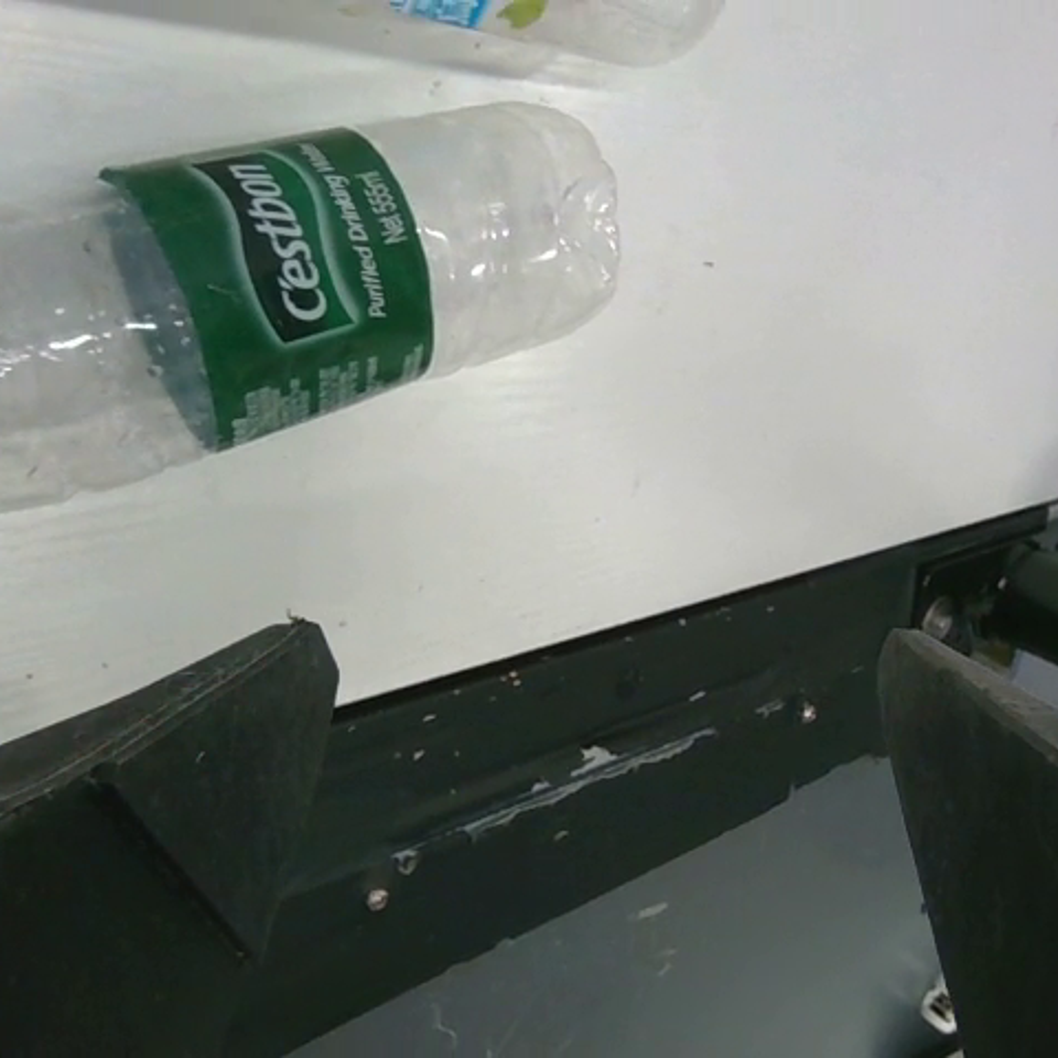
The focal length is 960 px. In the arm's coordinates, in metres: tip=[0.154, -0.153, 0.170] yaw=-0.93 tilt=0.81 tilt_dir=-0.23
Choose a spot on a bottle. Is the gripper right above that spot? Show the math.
Bottle: pixel (18, 358)
Spot straight below the gripper: (249, 416)
Gap right in the picture ≈ -0.058 m
Gap up in the picture ≈ 0.034 m
Picture right, in the arm's axes = (cos(yaw), sin(yaw)) = (cos(-0.93), sin(-0.93)) = (0.598, -0.802)
Picture up, in the arm's axes = (-sin(yaw), cos(yaw)) = (0.802, 0.598)
Move = gap right · picture right + gap up · picture up = -0.058 · (0.598, -0.802) + 0.034 · (0.802, 0.598) = (-0.007, 0.067) m
Goal = tip + move = (0.154, -0.153) + (-0.007, 0.067) = (0.147, -0.086) m
Length of the move = √((-0.007)² + 0.067²) = 0.067 m
Lined up (within 0.02 m)? 0.067 ≥ 0.02, so no
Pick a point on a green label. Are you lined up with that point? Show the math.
Green label: pixel (278, 219)
Spot straight below the gripper: (249, 416)
Gap right in the picture ≈ -0.004 m
Gap up in the picture ≈ 0.057 m
Picture right, in the arm's axes = (cos(yaw), sin(yaw)) = (cos(-0.93), sin(-0.93)) = (0.598, -0.802)
Picture up, in the arm's axes = (-sin(yaw), cos(yaw)) = (0.802, 0.598)
Move = gap right · picture right + gap up · picture up = -0.004 · (0.598, -0.802) + 0.057 · (0.802, 0.598) = (0.043, 0.037) m
Goal = tip + move = (0.154, -0.153) + (0.043, 0.037) = (0.197, -0.116) m
Length of the move = √(0.043² + 0.037²) = 0.057 m
Lined up (within 0.02 m)? 0.057 ≥ 0.02, so no
